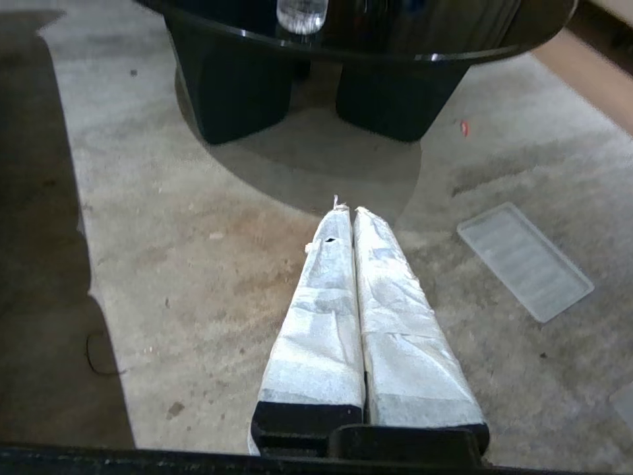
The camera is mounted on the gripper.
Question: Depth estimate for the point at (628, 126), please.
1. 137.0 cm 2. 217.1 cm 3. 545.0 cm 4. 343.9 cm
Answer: 1

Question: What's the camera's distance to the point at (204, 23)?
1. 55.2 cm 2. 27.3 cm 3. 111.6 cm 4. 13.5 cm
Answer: 1

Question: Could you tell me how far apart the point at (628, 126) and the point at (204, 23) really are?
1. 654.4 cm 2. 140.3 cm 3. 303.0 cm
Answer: 2

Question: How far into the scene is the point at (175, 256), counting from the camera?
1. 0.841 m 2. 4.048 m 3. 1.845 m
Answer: 1

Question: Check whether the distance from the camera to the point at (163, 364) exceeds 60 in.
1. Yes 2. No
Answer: 2

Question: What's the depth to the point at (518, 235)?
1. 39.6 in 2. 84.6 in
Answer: 1

